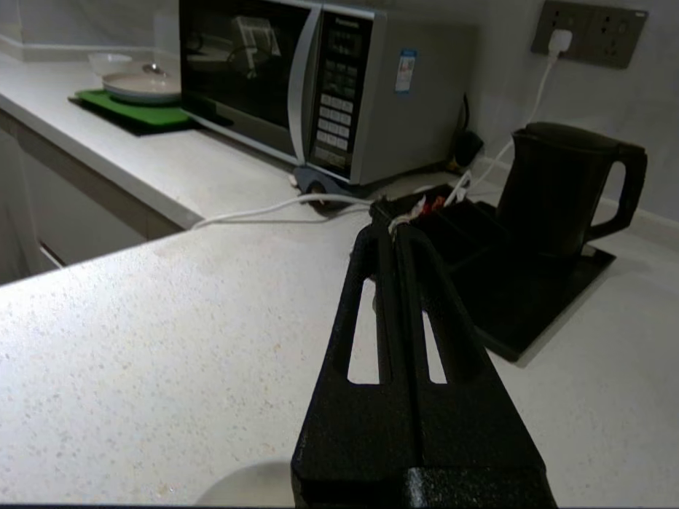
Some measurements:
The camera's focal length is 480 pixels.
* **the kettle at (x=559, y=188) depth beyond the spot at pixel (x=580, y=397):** 16.0 cm.
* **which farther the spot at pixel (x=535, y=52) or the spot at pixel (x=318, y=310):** The spot at pixel (x=535, y=52).
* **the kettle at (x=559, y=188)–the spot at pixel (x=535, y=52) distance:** 37.9 cm.
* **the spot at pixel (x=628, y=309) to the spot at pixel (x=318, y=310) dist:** 41.8 cm.
